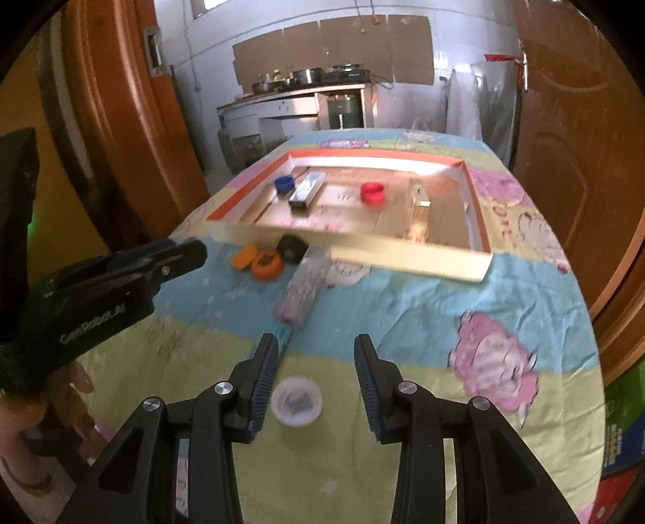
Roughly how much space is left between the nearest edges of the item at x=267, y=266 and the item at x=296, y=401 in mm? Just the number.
102

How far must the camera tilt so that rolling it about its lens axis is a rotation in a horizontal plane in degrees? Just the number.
48

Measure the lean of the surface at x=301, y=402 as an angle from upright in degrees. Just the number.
89

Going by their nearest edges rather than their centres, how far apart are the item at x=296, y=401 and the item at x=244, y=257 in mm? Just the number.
124

